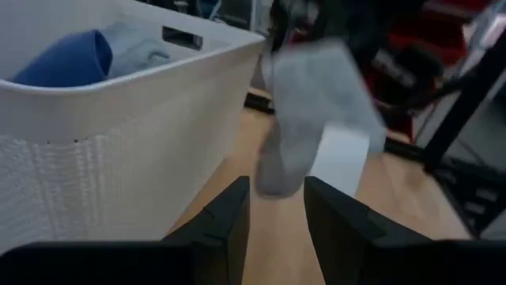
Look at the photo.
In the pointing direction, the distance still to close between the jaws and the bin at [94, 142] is 2.4 cm.
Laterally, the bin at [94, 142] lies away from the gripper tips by 9.1 cm left.
